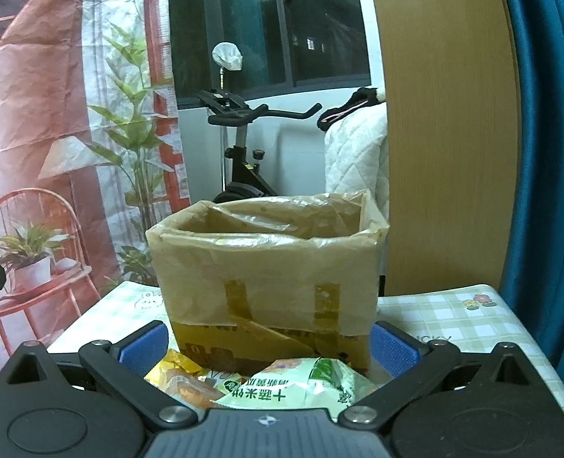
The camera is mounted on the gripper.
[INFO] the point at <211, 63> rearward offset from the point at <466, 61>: 132.8 centimeters.
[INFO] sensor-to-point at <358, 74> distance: 137.5 centimeters.
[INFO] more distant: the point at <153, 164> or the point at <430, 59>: The point at <153, 164>.
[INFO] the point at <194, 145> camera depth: 170.4 centimeters.
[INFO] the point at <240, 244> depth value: 35.8 centimeters.
